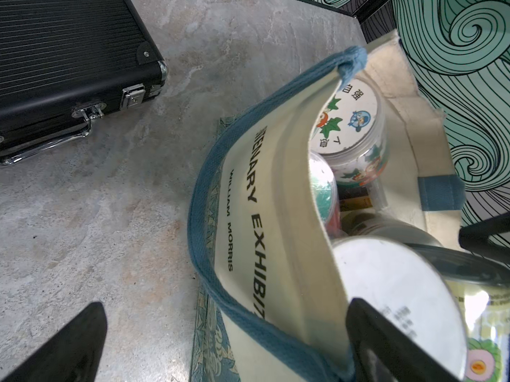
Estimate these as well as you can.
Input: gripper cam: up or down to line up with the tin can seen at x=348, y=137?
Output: Judging by the wrist camera, the tool tip reaches alignment with the tin can seen at x=348, y=137 by moving up.
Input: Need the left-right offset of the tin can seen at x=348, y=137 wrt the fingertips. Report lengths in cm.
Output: Measured sideways from the fingers, the position of the tin can seen at x=348, y=137 is 10.8 centimetres right.
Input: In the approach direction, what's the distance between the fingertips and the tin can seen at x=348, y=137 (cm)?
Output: The along-axis distance from the fingertips to the tin can seen at x=348, y=137 works out to 14.0 centimetres.
